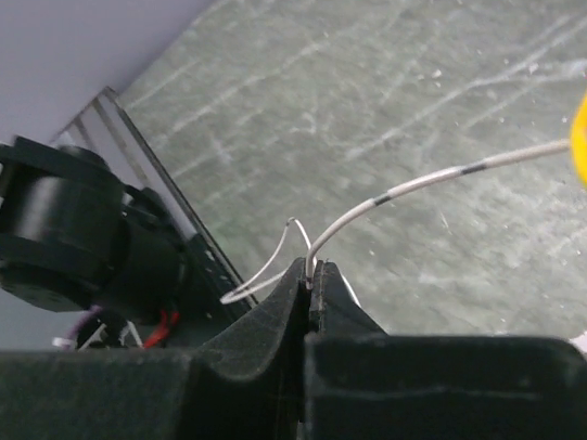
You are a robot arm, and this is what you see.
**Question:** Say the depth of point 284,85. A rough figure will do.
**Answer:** 17 inches

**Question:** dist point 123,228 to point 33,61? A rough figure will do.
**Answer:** 12 inches

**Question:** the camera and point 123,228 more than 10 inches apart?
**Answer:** Yep

